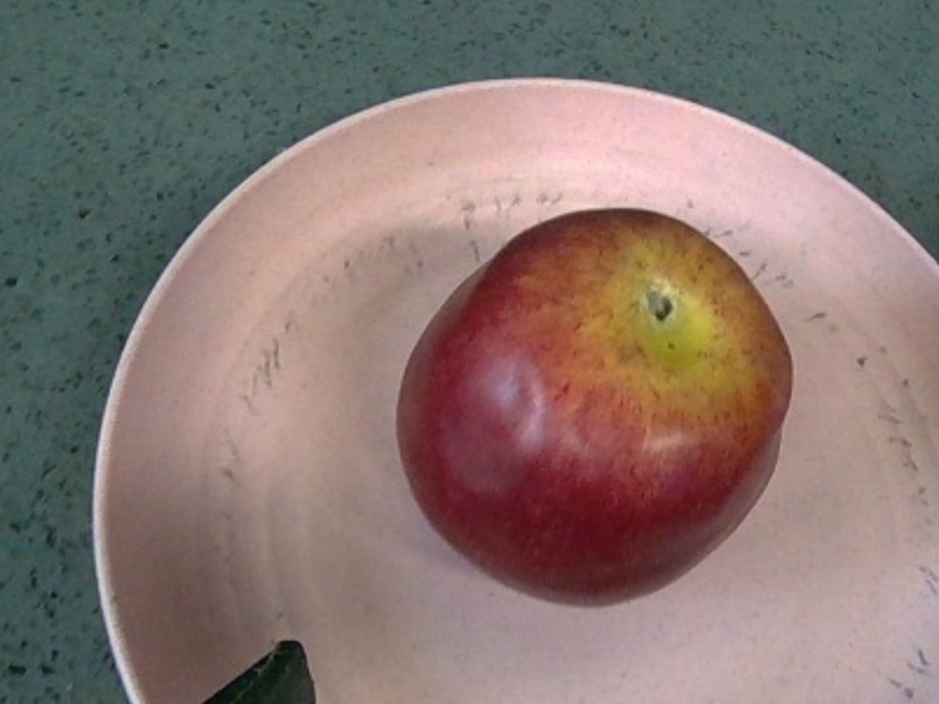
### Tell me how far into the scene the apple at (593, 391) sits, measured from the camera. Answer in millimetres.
166 mm

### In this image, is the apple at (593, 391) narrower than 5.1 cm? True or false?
False

